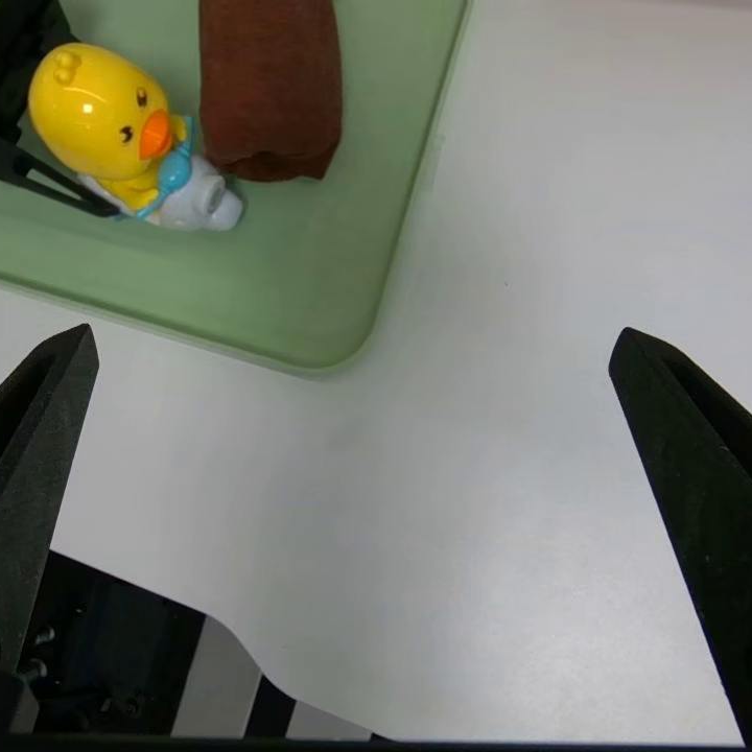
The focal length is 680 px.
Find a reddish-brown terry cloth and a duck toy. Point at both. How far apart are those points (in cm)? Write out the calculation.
Reddish-brown terry cloth: at (271, 100), depth: about 32.3 cm
Duck toy: at (108, 126), depth: about 29.5 cm
Gap across the image: about 7.4 cm
Depth gap = 32.3 - 29.5 = 2.8 cm
Straight-line distance = sqrt(gap across the image^2 + depth gap^2) = sqrt(7.4^2 + 2.8^2) = 7.9 cm
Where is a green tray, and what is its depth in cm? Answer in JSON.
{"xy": [266, 288], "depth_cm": 37.7}
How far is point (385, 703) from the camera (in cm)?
34.4
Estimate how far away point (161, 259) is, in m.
0.395
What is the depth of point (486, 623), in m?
0.335
